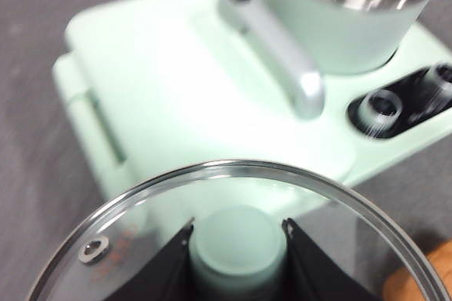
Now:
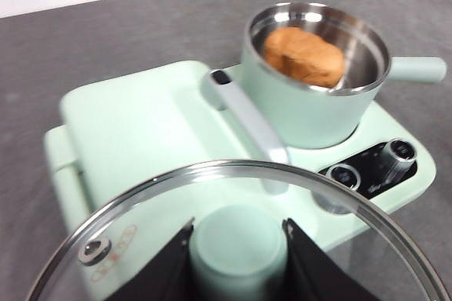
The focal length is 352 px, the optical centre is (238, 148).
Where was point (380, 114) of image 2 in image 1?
[423, 36]
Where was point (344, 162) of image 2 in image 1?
[382, 89]
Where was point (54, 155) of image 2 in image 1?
[66, 86]
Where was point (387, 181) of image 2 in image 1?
[429, 110]
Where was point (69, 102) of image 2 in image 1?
[76, 27]
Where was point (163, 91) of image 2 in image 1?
[178, 12]
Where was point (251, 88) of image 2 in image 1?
[277, 6]
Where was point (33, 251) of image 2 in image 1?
[55, 186]
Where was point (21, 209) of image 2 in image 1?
[39, 143]
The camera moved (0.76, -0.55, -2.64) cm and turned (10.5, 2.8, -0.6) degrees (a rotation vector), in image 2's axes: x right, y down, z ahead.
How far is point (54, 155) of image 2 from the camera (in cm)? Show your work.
In image 1: (66, 86)
Lens distortion: small
Corrected for the turn = (66, 86) rotated by (-10.5, -2.8, 0.6) degrees = (47, 149)
Shift in x = 47 − 54 = -7 px, too small to triangulate
Depth ≈ 32.9 cm
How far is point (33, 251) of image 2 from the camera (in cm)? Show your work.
In image 1: (55, 186)
Lens distortion: small
Corrected for the turn = (55, 186) rotated by (-10.5, -2.8, 0.6) degrees = (24, 253)
Shift in x = 24 − 33 = -9 px, too small to triangulate
Depth ≈ 34.6 cm
